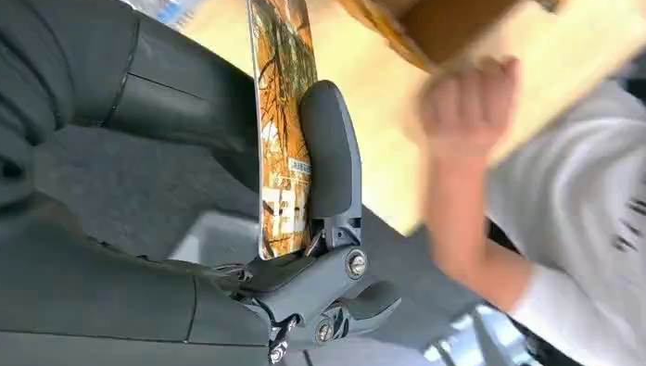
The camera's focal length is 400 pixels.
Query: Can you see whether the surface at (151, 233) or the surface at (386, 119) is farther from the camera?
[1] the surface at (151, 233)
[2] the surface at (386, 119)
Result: 1
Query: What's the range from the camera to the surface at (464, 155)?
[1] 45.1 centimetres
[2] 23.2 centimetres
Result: 1
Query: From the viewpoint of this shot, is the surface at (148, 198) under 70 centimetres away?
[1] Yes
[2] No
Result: 2
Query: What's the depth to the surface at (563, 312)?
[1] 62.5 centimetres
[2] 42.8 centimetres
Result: 1
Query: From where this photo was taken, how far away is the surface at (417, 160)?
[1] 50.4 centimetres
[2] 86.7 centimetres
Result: 1
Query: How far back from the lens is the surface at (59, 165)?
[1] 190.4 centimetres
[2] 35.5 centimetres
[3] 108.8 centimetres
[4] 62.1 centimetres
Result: 3
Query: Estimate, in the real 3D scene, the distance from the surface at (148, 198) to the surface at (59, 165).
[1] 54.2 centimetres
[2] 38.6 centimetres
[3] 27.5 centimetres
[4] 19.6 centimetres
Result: 3
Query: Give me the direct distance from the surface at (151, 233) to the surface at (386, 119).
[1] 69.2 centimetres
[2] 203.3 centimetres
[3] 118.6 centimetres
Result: 3
